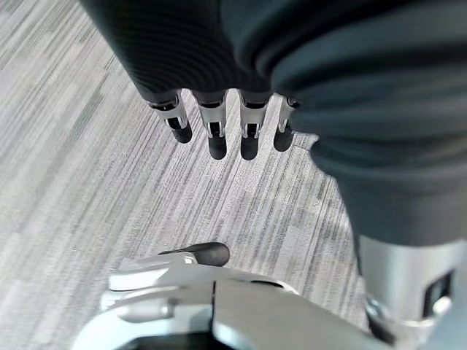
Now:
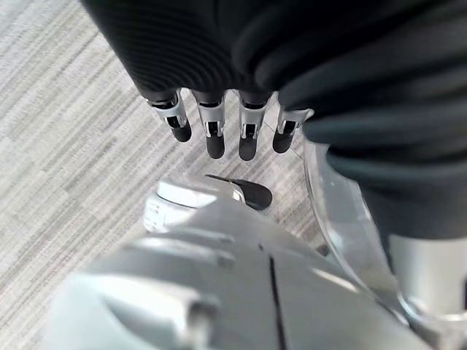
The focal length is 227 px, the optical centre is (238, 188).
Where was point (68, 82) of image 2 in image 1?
[165, 189]
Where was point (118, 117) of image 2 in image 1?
[217, 202]
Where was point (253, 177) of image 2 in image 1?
hidden
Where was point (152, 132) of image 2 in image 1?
[249, 203]
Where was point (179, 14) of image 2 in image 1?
on the gripper
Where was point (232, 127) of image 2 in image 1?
[312, 173]
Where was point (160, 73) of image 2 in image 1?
on the gripper
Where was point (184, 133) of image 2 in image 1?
on the gripper
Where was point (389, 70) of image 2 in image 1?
on the gripper
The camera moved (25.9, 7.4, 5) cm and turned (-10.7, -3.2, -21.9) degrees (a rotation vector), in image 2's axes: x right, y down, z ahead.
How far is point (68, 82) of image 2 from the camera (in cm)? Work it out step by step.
Match in image 1: (165, 189)
Lens distortion: small
With the camera's turn undone = (165, 189) rotated by (10.7, 3.2, 21.9) degrees = (190, 122)
Parallax in x = 190 - 68 = 122 px
Pixels from centre = 190 - 238 = -48 px
Depth = (focal length * move right - pixels from centre * move ahead) / parallax = (227 * 25.9 - (-48) * 5) / 122 = (5879.3 - (-240)) / 122 = 6119.3 / 122 = 50.2 cm
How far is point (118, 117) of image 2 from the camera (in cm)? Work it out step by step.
Match in image 1: (217, 202)
Lens distortion: small
With the camera's turn undone = (217, 202) rotated by (10.7, 3.2, 21.9) degrees = (234, 154)
Parallax in x = 234 - 118 = 116 px
Pixels from centre = 234 - 238 = -4 px
Depth = (focal length * move right - pixels from centre * move ahead) / parallax = (227 * 25.9 - (-4) * 5) / 116 = (5879.3 - (-20)) / 116 = 5899.3 / 116 = 50.9 cm
